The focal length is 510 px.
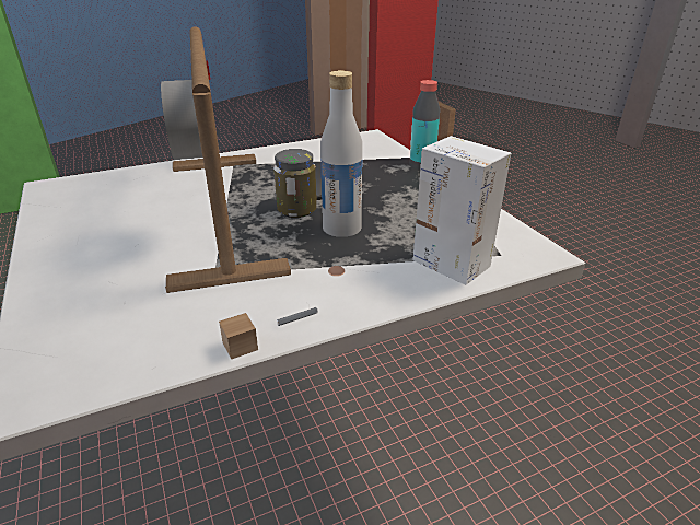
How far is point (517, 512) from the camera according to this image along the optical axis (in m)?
1.141

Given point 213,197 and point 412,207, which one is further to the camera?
point 412,207

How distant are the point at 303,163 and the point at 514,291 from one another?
359 mm

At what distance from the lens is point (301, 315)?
60.6cm

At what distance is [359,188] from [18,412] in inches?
19.22

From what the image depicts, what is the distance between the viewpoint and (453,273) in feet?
2.205

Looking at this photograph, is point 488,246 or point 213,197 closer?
point 213,197

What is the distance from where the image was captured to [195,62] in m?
0.635

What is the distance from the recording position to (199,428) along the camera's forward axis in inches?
52.48

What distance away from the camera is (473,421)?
135.3 centimetres

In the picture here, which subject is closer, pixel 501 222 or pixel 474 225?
pixel 474 225

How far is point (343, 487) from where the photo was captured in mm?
1192

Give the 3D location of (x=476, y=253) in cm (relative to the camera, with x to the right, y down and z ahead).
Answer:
(16.1, -1.2, 65.0)

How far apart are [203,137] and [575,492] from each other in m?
1.141

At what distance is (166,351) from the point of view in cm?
56.1

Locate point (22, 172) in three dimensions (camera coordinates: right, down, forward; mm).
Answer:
(-1471, -405, 2289)

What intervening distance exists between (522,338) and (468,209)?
113.9 centimetres
